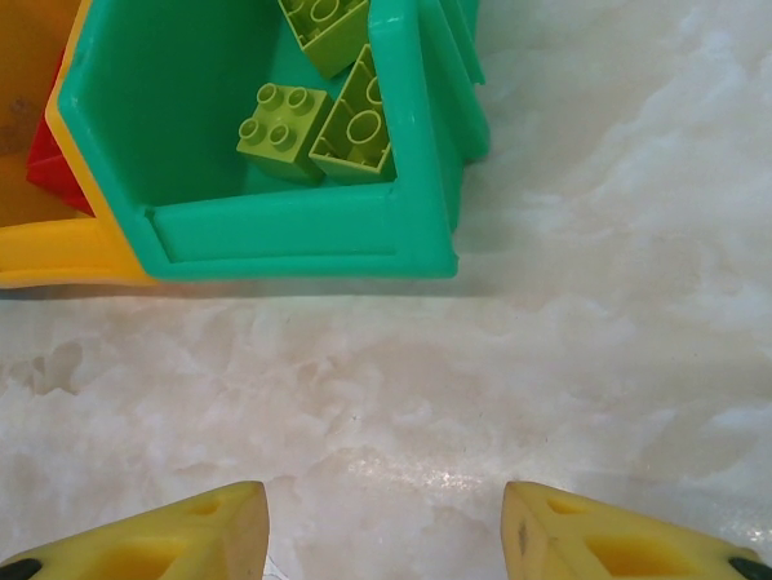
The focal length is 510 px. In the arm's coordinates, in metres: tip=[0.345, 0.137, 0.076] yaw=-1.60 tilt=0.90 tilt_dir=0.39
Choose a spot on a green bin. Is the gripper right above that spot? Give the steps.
Green bin: pixel (292, 234)
Spot straight below the gripper: (485, 504)
Error right in the picture: about -0.043 m
Error up in the picture: about 0.079 m
Picture right, in the arm's axes = (cos(yaw), sin(yaw)) = (cos(-1.60), sin(-1.60)) = (-0.029, -1.000)
Picture up, in the arm's axes = (-sin(yaw), cos(yaw)) = (1.000, -0.029)
Move = error right * picture right + error up * picture up = -0.043 * (-0.029, -1.000) + 0.079 * (1.000, -0.029) = (0.080, 0.041) m
New position = tip + move = (0.345, 0.137) + (0.080, 0.041) = (0.425, 0.178) m
Distance to move = sqrt(0.080^2 + 0.041^2) = 0.090 m
Lined up (within 0.02 m)? 0.090 >= 0.02, so no
